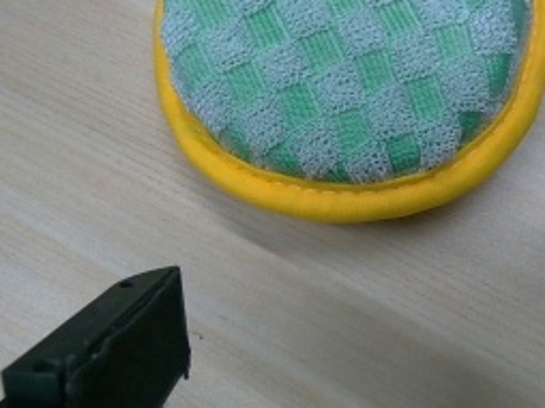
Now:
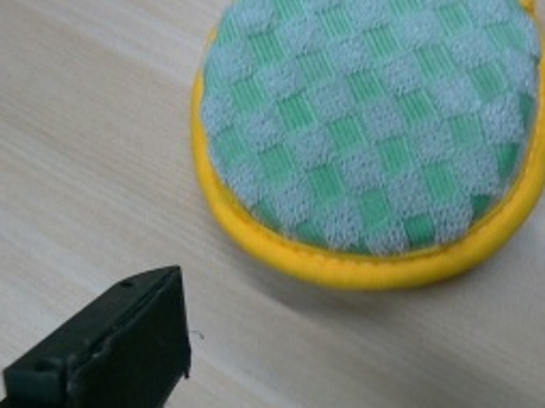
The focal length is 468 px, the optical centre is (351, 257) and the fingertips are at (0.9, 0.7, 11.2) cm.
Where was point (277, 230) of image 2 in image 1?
[248, 159]
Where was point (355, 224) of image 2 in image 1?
[332, 147]
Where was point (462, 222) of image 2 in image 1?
[450, 142]
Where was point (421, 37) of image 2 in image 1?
out of view
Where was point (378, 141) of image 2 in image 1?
[356, 56]
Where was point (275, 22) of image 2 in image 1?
out of view
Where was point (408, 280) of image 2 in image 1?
[392, 209]
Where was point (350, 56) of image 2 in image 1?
out of view
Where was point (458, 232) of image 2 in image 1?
[445, 154]
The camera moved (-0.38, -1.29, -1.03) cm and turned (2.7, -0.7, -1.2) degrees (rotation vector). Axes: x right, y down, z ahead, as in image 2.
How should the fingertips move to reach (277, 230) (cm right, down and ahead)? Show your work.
In image 1: (248, 159)
Lens distortion: small
Without the rotation = (248, 159) rotated by (-2.7, 0.7, 1.2) degrees = (257, 180)
Parallax in y = 180 − 230 = -50 px
Pixels from centre = 180 − 257 = -77 px
Depth = (focal length × move down − pixels from centre × move ahead) / parallax = (468 × (-1.29) − (-77) × (-1.03)) / (-50) = (-603.72 − 79.31) / (-50) = -683.03 / (-50) = 13.7 cm
Right of the camera = (x − centre x) × depth / focal length = (277 − 351) × 13.7 / 468 = -2.2 cm
Down from the camera = (y − centre y) × depth / focal length = (230 − 257) × 13.7 / 468 = -0.8 cm
Offset = (right, down, depth) − fingertips = (-2.2, -0.8, 13.7) − (0.9, 0.7, 11.2) = (-3.1, -1.5, 2.5) cm
If I closed now, would that point be between the fingertips? no
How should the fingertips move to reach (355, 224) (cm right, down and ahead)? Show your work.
In image 1: (332, 147)
Lens distortion: small
Without the rotation = (332, 147) rotated by (-2.7, 0.7, 1.2) degrees = (340, 170)
Parallax in y = 170 − 224 = -54 px
Pixels from centre = 170 − 257 = -87 px
Depth = (focal length × move down − pixels from centre × move ahead) / parallax = (468 × (-1.29) − (-87) × (-1.03)) / (-54) = (-603.72 − 89.61) / (-54) = -693.33 / (-54) = 12.8 cm
Right of the camera = (x − centre x) × depth / focal length = (355 − 351) × 12.8 / 468 = 0.1 cm
Down from the camera = (y − centre y) × depth / focal length = (224 − 257) × 12.8 / 468 = -0.9 cm
Offset = (right, down, depth) − fingertips = (0.1, -0.9, 12.8) − (0.9, 0.7, 11.2) = (-0.8, -1.6, 1.6) cm
If I closed now, would that point be between the fingertips? no
